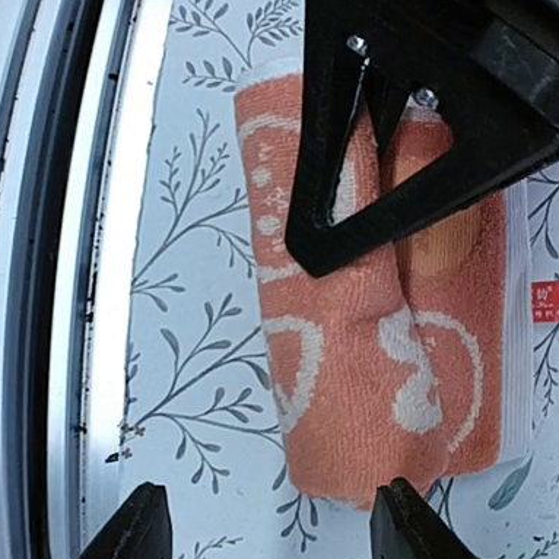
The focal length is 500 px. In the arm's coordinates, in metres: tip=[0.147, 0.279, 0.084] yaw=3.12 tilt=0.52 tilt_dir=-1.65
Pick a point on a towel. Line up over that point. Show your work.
Towel: at (390, 348)
Where the gripper would land: (263, 412)
Gap right in the image: about 0.034 m
Gap up in the image: about 0.028 m
Image right, in the arm's axes = (cos(yaw), sin(yaw)) = (cos(3.12), sin(3.12)) = (-1.000, 0.022)
Image up, in the arm's axes = (-sin(yaw), cos(yaw)) = (-0.022, -1.000)
Move = gap right * image right + gap up * image up = 0.034 * (-1.000, 0.022) + 0.028 * (-0.022, -1.000) = (-0.035, -0.027) m
Goal = tip + move = (0.147, 0.279) + (-0.035, -0.027) = (0.112, 0.252) m
Length of the move = sqrt((-0.035)^2 + (-0.027)^2) = 0.044 m
Lined up before the move (within 0.02 m)? 0.044 >= 0.02, so no
